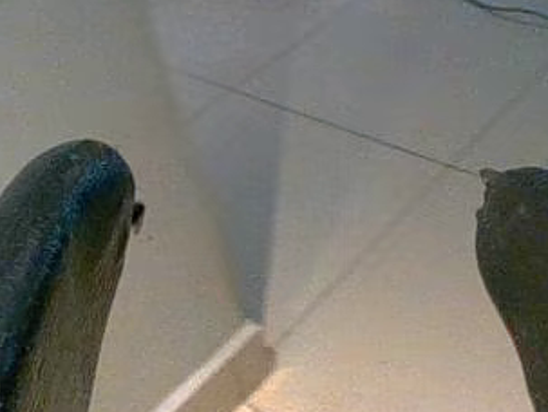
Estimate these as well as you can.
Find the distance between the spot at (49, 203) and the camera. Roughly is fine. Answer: Estimated at 0.08 m.
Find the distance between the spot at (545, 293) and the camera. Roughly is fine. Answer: Estimated at 0.09 m.
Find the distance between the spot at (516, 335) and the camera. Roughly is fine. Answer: Estimated at 0.10 m.
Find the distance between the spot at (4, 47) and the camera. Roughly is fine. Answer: Estimated at 0.56 m.
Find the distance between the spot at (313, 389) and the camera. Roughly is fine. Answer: Estimated at 0.94 m.
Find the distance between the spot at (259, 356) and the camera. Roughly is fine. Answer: Estimated at 0.94 m.
